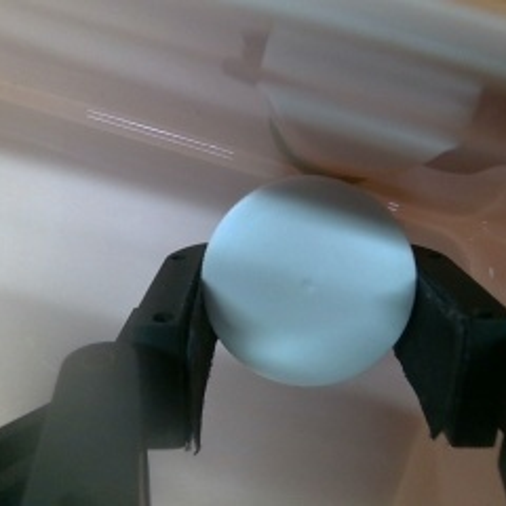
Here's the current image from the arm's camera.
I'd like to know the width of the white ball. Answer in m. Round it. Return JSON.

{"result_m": 0.04}

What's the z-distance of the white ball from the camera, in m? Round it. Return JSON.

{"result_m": 0.08}

